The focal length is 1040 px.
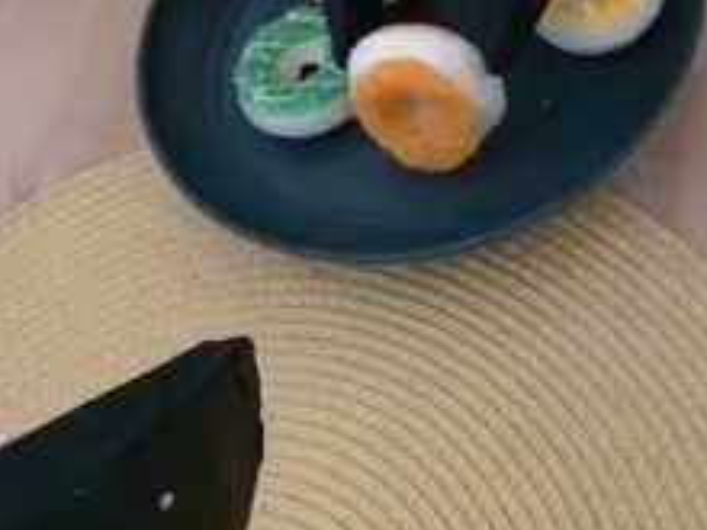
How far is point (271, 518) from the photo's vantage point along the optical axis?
315 mm

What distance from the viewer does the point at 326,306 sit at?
1.105 ft

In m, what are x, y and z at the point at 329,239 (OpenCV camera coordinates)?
(-0.006, -0.008, 0.327)

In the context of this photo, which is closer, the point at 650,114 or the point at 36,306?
the point at 650,114

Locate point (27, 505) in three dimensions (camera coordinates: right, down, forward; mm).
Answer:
(-21, 16, 74)

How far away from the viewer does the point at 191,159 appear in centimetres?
35.2

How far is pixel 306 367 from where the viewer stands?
331mm

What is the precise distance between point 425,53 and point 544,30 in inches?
2.37

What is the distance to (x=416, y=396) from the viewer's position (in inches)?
12.37

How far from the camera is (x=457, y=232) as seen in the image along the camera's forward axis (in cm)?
31.4

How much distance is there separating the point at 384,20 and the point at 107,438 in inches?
11.90

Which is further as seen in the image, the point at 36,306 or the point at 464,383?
the point at 36,306

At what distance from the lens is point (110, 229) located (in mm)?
378

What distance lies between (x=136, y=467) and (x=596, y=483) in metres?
0.224

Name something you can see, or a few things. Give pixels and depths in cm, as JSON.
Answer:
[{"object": "black plate", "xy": [207, 136], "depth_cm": 36.2}]

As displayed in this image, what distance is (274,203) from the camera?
345 mm

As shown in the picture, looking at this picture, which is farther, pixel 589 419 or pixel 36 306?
pixel 36 306

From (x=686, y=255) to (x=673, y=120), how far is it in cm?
4.9
